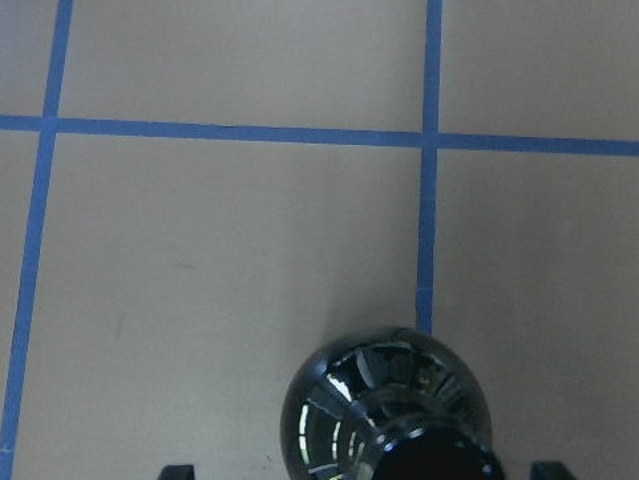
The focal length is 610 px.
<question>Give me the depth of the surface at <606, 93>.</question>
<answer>385mm.</answer>
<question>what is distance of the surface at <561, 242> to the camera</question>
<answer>369mm.</answer>
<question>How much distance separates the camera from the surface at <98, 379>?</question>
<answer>360mm.</answer>
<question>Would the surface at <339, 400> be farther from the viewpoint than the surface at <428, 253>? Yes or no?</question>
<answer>No.</answer>
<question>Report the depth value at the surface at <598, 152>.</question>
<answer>379mm.</answer>
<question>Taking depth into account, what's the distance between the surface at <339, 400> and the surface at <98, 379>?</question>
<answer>216mm.</answer>
